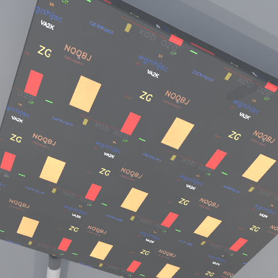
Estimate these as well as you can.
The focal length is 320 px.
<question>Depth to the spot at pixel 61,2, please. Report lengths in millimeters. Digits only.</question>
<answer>136</answer>
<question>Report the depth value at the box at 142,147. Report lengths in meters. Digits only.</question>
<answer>0.177</answer>
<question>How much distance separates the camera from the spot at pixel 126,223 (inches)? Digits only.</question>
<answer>8.2</answer>
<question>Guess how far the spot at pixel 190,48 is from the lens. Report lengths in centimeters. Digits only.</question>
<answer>14.8</answer>
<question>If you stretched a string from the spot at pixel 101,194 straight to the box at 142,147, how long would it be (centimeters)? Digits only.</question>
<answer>4.2</answer>
